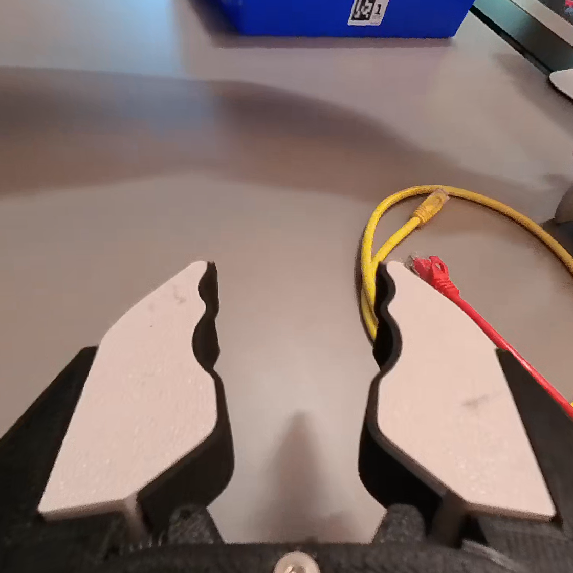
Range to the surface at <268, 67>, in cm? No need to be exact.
It's roughly 37 centimetres from the lens.

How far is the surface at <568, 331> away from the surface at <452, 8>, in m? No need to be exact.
Looks like 0.39 metres.

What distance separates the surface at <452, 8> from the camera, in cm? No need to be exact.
About 44 centimetres from the camera.

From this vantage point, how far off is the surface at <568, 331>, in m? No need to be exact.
0.24 metres from the camera.

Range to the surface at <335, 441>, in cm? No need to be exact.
About 18 centimetres from the camera.

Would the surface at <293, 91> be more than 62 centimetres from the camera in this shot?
nope

